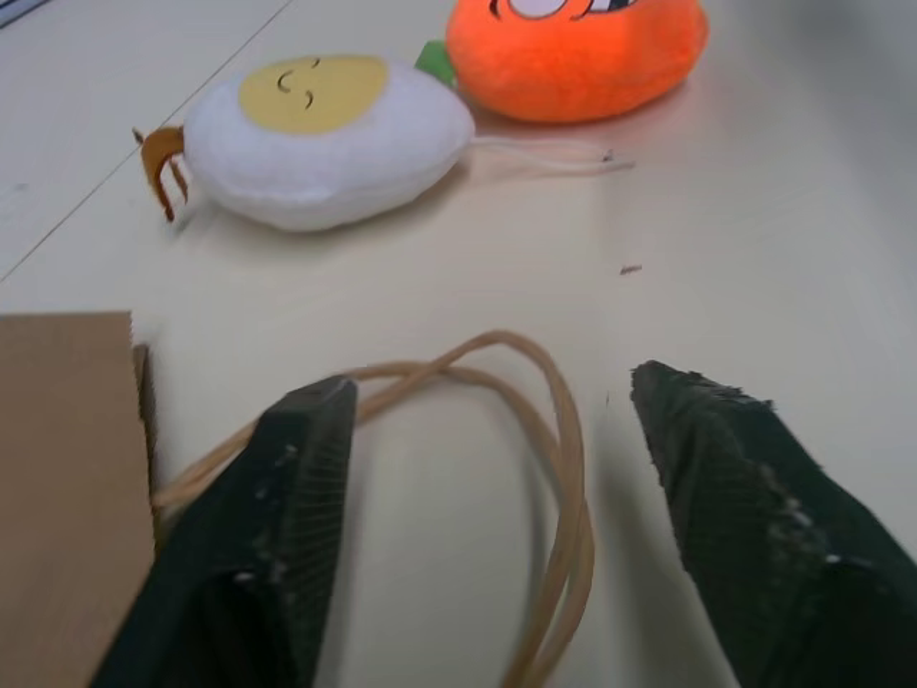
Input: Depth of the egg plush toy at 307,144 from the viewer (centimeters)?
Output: approx. 16.3 centimetres
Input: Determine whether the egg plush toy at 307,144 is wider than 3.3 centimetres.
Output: yes
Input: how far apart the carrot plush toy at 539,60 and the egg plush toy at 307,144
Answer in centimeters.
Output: approx. 8.6 centimetres
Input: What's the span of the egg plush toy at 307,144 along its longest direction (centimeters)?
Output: approx. 11.1 centimetres
